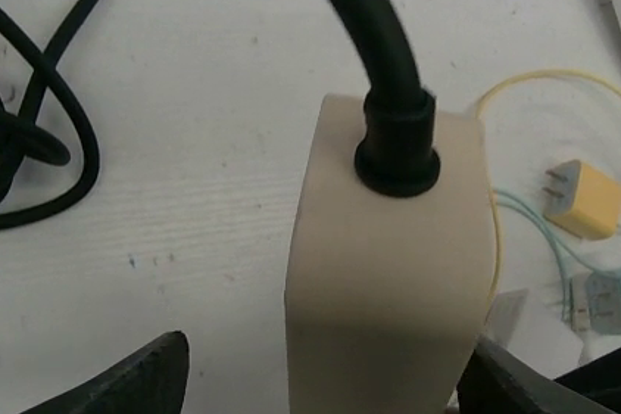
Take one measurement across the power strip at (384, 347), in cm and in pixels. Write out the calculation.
True span ≈ 3.0 cm
Edges: (286, 335), (468, 358)
Span in the image = √((468 − 286)² + (358 − 335)²) = 183 px
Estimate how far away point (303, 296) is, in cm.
8.5
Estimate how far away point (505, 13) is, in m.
0.397
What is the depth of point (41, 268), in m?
0.253
